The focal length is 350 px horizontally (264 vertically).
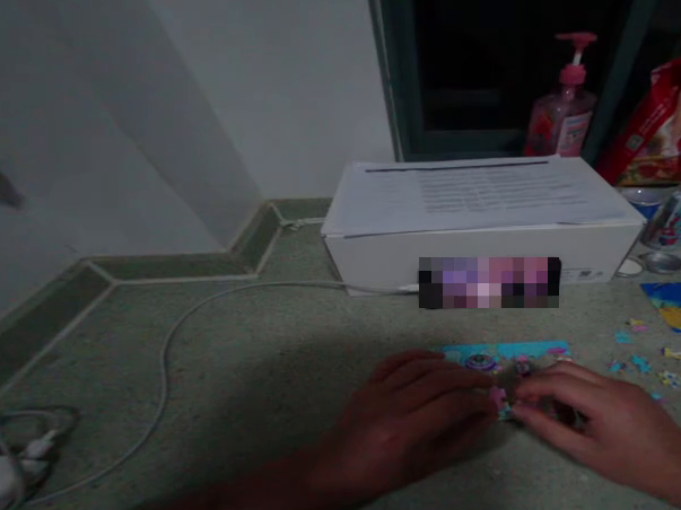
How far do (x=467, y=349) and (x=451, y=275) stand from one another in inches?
4.60

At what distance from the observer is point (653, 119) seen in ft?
1.408

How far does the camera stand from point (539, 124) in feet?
1.598

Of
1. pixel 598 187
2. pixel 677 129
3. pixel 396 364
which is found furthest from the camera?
pixel 677 129

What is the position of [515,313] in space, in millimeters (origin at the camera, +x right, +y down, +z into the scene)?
(199, 89, 370)

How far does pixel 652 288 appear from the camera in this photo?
0.346 meters

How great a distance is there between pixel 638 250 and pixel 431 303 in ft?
1.101

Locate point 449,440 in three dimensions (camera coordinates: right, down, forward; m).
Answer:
(0.068, 0.165, 0.210)

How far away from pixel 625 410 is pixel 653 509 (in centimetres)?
12.2

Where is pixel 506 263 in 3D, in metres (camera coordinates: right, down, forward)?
(0.193, 0.010, 0.387)

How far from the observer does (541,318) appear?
1.157 feet

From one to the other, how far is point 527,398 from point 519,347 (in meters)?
0.105

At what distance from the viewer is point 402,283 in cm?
41.4

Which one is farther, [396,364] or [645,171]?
[645,171]

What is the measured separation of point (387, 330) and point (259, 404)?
0.498 feet

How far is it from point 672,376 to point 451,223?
0.307 metres

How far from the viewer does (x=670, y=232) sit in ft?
1.257

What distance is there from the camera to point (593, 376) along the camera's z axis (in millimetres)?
195

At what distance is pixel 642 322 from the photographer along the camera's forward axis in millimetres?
307

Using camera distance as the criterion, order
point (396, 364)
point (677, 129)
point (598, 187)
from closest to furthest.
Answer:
point (396, 364), point (598, 187), point (677, 129)

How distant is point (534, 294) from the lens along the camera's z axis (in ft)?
1.220

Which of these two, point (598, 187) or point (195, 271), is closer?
point (598, 187)
